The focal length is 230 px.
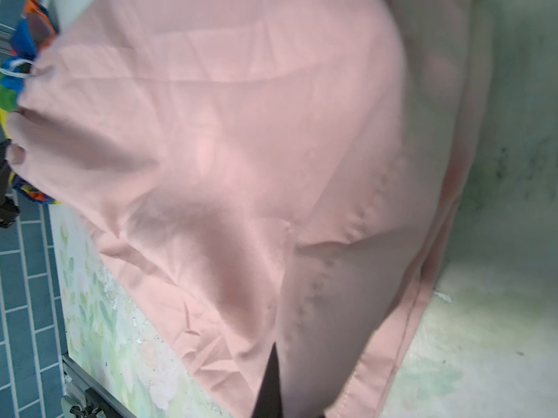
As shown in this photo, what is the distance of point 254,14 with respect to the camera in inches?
5.02

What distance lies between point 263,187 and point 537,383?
0.517 ft

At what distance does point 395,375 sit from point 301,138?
0.14 metres

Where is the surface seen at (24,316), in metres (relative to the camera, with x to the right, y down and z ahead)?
(-0.605, 0.239, 0.567)

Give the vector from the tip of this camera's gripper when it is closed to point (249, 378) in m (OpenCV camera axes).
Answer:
(-0.022, 0.059, 0.070)

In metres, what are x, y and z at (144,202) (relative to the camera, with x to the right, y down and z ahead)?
(-0.126, -0.006, 0.225)

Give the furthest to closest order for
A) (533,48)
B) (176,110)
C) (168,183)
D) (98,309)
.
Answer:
(98,309)
(168,183)
(176,110)
(533,48)

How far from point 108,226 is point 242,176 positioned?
0.17 m

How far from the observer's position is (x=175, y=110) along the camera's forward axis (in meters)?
0.19

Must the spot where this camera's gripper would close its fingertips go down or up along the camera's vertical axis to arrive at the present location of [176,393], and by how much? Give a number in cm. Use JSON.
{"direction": "down", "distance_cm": 15.4}

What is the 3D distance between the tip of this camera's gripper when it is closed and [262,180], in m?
0.09

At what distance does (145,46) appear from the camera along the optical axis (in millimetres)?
188

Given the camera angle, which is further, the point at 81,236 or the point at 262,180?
the point at 81,236

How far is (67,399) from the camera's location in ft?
1.81

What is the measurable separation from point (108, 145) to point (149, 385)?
300 millimetres

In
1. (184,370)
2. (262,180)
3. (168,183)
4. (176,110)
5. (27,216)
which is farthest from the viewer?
(27,216)

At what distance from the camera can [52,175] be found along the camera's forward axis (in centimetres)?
25.4

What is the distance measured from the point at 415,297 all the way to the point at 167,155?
20.8 centimetres

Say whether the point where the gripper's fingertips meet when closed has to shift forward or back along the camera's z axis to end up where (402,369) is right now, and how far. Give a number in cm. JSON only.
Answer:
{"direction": "forward", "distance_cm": 3.5}

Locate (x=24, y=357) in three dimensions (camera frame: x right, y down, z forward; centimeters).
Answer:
(-60.1, 32.8, 55.9)

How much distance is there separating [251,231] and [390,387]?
0.12 metres

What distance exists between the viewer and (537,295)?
0.311ft

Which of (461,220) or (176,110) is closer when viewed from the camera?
(461,220)

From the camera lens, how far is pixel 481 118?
0.10 meters

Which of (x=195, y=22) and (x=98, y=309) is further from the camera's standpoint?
(x=98, y=309)

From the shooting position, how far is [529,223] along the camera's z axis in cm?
9.5

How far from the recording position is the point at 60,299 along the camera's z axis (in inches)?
24.42
